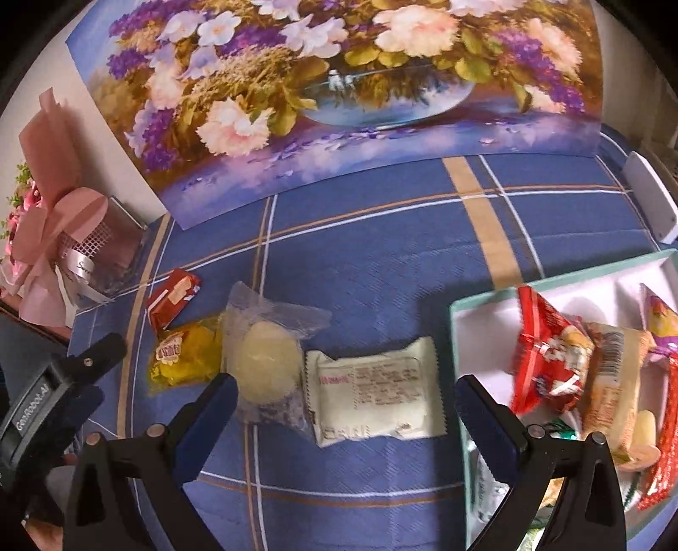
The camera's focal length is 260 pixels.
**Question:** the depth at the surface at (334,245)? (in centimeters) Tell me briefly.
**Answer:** About 22.7 centimeters.

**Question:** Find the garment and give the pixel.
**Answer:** I can't tell, because I don't see any garment.

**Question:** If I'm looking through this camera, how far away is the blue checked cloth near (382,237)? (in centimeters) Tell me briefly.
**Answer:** Somewhere near 21.6 centimeters.

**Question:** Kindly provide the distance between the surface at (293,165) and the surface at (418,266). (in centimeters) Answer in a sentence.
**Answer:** It's about 17.4 centimeters.

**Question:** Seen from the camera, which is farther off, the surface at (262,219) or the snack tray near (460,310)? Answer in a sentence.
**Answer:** I think the surface at (262,219).

